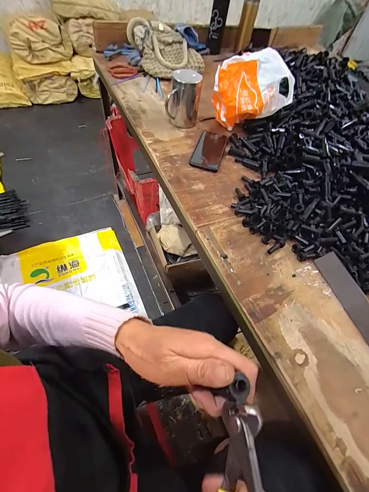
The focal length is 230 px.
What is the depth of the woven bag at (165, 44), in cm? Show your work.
Edges: (142, 18), (197, 71)
Actual span ≈ 26.7 cm
Span in pixels = sqrt((197 - 142)^2 + (71 - 18)^2) = 76 px
Depth = focal length * actual span / span in pixels = 230 * 26.7 / 76 = 80.8 cm
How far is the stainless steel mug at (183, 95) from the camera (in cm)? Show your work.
Edges: (188, 69), (178, 128)
Actual span ≈ 16.4 cm
Span in pixels = sqrt((188 - 178)^2 + (128 - 69)^2) = 60 px
Depth = focal length * actual span / span in pixels = 230 * 16.4 / 60 = 62.9 cm
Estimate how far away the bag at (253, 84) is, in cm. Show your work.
Edges: (212, 101), (290, 71)
Actual span ≈ 22.6 cm
Span in pixels = sqrt((290 - 212)^2 + (101 - 71)^2) = 84 px
Depth = focal length * actual span / span in pixels = 230 * 22.6 / 84 = 61.9 cm
